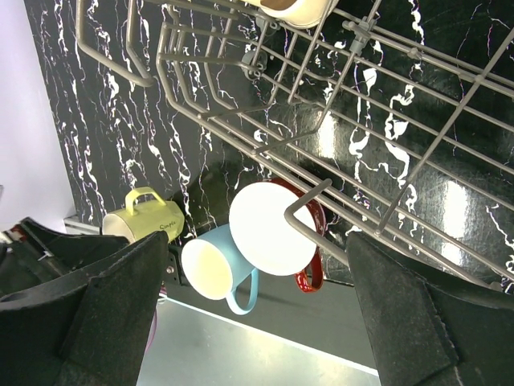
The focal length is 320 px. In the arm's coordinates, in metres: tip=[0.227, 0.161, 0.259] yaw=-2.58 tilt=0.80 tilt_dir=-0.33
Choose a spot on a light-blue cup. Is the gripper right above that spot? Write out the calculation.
Light-blue cup: pixel (214, 267)
Spot straight below the gripper: (299, 211)
Gap right in the image ≈ -0.186 m
Gap up in the image ≈ -0.150 m
Image right, in the arm's axes = (cos(yaw), sin(yaw)) = (cos(-2.58), sin(-2.58)) = (-0.846, -0.533)
Image up, in the arm's axes = (-sin(yaw), cos(yaw)) = (0.533, -0.846)
Move = gap right * image right + gap up * image up = -0.186 * (-0.846, -0.533) + (-0.150) * (0.533, -0.846) = (0.077, 0.226) m
Goal = tip + move = (0.227, 0.161) + (0.077, 0.226) = (0.304, 0.387) m
Length of the move = sqrt(0.077^2 + 0.226^2) = 0.239 m
Lined up (within 0.02 m)? 0.239 >= 0.02, so no
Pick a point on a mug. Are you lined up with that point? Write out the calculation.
Mug: pixel (134, 221)
Spot straight below the gripper: (299, 211)
Gap right in the image ≈ -0.310 m
Gap up in the image ≈ -0.099 m
Image right, in the arm's axes = (cos(yaw), sin(yaw)) = (cos(-2.58), sin(-2.58)) = (-0.846, -0.533)
Image up, in the arm's axes = (-sin(yaw), cos(yaw)) = (0.533, -0.846)
Move = gap right * image right + gap up * image up = -0.310 * (-0.846, -0.533) + (-0.099) * (0.533, -0.846) = (0.209, 0.249) m
Goal = tip + move = (0.227, 0.161) + (0.209, 0.249) = (0.436, 0.410) m
Length of the move = sqrt(0.209^2 + 0.249^2) = 0.325 m
Lined up (within 0.02 m)? 0.325 >= 0.02, so no
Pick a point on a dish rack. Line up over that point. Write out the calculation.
Dish rack: pixel (170, 58)
Spot straight below the gripper: (299, 211)
Gap right in the image ≈ -0.148 m
Gap up in the image ≈ 0.100 m
Image right, in the arm's axes = (cos(yaw), sin(yaw)) = (cos(-2.58), sin(-2.58)) = (-0.846, -0.533)
Image up, in the arm's axes = (-sin(yaw), cos(yaw)) = (0.533, -0.846)
Move = gap right * image right + gap up * image up = -0.148 * (-0.846, -0.533) + 0.100 * (0.533, -0.846) = (0.179, -0.006) m
Goal = tip + move = (0.227, 0.161) + (0.179, -0.006) = (0.406, 0.155) m
Length of the move = sqrt(0.179^2 + (-0.006)^2) = 0.179 m
Lined up to begin with (within 0.02 m)? 0.179 >= 0.02, so no
